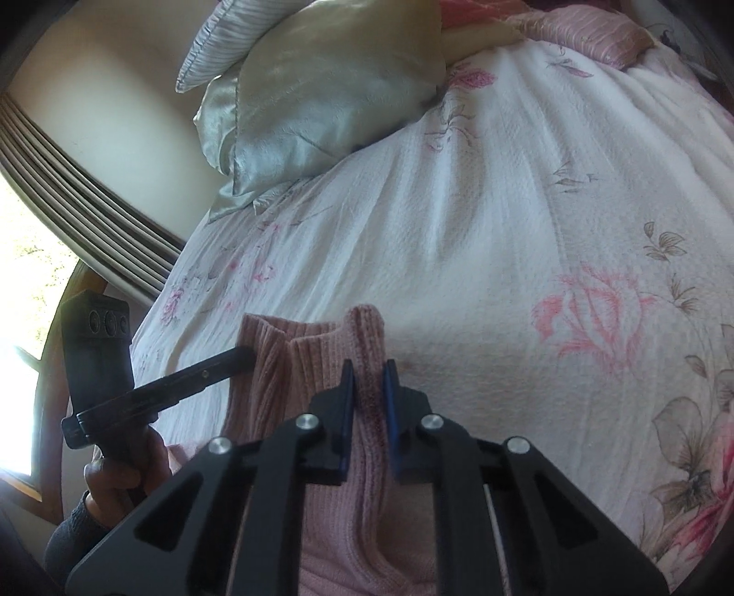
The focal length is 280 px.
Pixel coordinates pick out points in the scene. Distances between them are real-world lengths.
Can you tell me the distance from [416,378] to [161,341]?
55.1 centimetres

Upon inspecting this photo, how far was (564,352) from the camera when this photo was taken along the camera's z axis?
11.6 centimetres

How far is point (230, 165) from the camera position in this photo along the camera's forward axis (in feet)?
2.045

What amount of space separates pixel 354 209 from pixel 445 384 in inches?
8.59

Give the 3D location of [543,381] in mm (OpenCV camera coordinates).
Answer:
(87, 40, 116)

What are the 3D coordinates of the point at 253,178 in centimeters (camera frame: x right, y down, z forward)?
(-22.3, -24.1, 48.2)

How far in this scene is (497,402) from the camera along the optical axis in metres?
0.125

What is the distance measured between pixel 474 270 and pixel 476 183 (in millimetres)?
100

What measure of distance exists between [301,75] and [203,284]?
438 mm

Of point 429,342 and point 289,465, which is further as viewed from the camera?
point 429,342

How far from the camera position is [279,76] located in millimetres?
362

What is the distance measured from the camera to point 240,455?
0.072 meters

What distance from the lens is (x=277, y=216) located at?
408 millimetres

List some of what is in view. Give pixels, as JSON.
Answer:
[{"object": "sunlit window", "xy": [18, 284]}]

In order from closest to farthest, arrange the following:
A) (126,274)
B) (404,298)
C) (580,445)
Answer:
(580,445) → (404,298) → (126,274)

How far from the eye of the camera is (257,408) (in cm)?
17.7

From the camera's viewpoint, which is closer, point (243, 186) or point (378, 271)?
point (378, 271)

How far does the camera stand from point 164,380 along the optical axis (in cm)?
15.3
